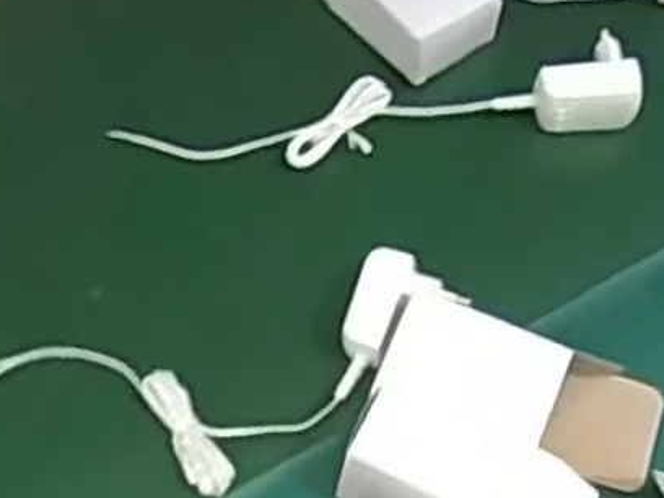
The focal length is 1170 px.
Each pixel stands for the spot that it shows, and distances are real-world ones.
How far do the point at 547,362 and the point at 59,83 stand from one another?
37.5 cm

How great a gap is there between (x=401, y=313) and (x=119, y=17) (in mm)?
310

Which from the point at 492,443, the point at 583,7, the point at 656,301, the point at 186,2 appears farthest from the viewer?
the point at 186,2

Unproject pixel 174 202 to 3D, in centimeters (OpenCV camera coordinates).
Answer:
(-9.4, -2.8, 70.2)

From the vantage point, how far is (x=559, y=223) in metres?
0.744

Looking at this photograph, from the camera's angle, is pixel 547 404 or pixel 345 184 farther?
pixel 345 184

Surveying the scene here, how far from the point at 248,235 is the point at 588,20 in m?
0.252

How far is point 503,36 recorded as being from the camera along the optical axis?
2.436 ft

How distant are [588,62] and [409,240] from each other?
5.95 inches

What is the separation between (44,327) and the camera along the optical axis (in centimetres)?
72.1

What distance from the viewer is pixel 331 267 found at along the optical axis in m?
0.711

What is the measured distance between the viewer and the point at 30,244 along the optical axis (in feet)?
2.481

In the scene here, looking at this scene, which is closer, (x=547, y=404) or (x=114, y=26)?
(x=547, y=404)

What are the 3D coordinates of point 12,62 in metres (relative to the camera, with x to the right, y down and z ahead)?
(-0.207, -0.120, 0.766)

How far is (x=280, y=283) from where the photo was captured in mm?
707

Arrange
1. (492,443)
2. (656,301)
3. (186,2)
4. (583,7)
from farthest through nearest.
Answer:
(186,2) → (583,7) → (656,301) → (492,443)

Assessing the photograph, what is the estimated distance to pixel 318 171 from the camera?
0.713 meters

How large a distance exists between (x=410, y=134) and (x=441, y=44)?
0.190 feet

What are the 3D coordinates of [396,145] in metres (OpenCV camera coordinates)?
(0.039, -0.063, 0.721)

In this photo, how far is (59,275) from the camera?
2.430 ft

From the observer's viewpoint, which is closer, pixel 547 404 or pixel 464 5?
pixel 547 404

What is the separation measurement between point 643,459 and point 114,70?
0.426 m

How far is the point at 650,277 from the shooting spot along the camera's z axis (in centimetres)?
67.0
